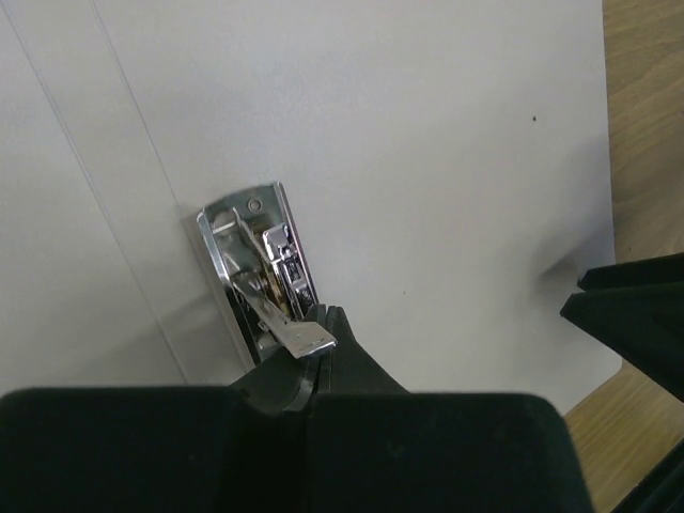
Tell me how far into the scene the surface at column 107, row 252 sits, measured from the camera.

0.134 metres.

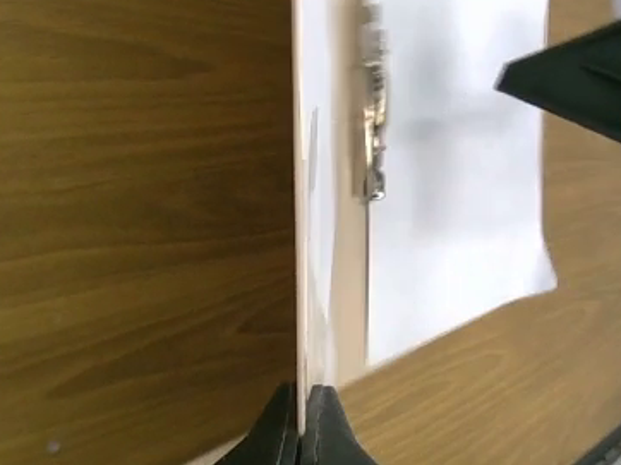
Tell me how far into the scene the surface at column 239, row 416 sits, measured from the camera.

0.320 metres.

